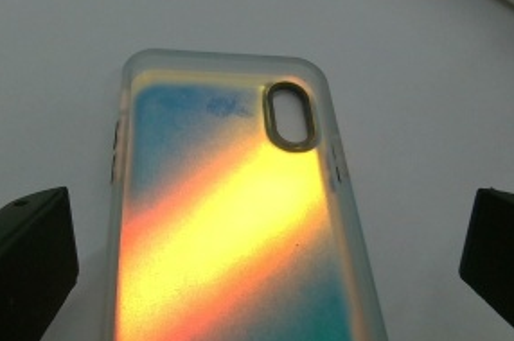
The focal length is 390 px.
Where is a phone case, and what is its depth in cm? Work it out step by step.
Pixel: (241, 250)
Endpoints: (112, 229), (360, 229)
Size in the image = 360 - 112 = 248 px
True size: about 7.8 cm
Depth = focal length * true size / size in the image = 390 * 7.8 / 248 = 12.3 cm
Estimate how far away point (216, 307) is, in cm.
10.8
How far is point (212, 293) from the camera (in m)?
0.110
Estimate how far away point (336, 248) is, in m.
0.123
